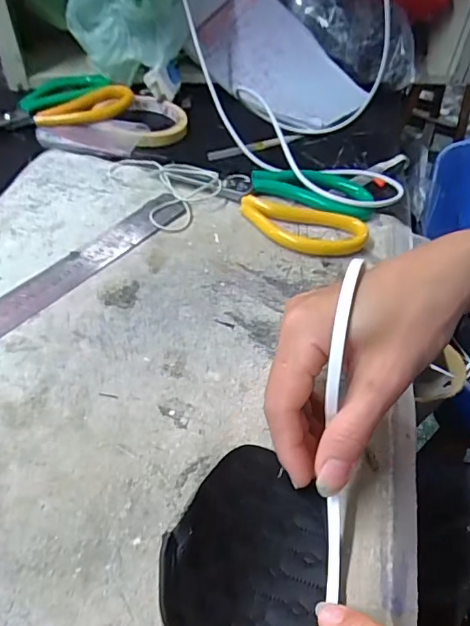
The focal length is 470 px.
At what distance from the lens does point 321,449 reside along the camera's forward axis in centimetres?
20.1

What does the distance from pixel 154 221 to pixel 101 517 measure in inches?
9.40

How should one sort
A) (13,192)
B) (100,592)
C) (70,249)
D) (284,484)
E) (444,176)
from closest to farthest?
(100,592), (284,484), (70,249), (13,192), (444,176)

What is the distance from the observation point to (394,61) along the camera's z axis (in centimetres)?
62.8

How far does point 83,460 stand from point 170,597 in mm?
94

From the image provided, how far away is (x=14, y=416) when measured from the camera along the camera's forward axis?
0.251 metres

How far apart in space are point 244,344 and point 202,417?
0.205 ft

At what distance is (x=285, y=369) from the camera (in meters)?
0.203

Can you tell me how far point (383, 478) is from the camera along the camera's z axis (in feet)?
0.758

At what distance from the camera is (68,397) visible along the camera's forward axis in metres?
0.262

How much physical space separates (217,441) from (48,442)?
0.086 m

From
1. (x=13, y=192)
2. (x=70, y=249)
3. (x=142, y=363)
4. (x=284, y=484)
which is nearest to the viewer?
(x=284, y=484)

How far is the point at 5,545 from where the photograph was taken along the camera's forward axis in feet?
0.659

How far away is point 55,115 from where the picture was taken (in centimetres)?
52.1

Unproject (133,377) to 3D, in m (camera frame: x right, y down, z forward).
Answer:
(-0.058, 0.041, 0.275)

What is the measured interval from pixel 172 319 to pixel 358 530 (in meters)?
0.174

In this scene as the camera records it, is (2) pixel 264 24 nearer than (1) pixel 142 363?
No

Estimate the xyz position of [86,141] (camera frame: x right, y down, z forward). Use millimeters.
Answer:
(-139, -152, 513)

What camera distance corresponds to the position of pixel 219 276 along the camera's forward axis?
34.5 cm

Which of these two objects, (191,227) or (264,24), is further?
(264,24)

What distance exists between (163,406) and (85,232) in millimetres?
169

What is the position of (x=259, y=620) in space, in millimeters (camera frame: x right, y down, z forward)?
(10, 132, 176)
